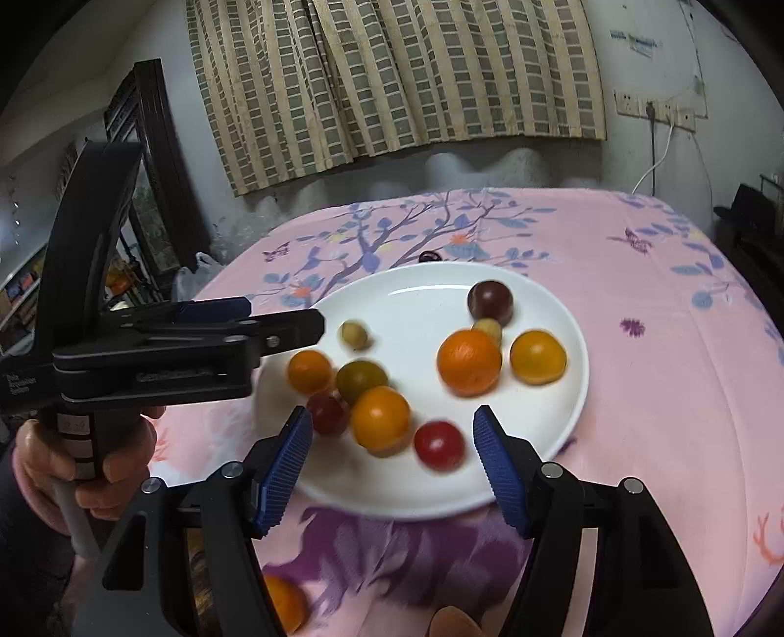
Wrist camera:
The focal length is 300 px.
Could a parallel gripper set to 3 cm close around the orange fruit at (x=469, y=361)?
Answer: No.
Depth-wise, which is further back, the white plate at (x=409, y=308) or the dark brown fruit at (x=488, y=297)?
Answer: The white plate.
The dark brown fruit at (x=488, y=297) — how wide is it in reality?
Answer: 4.0 cm.
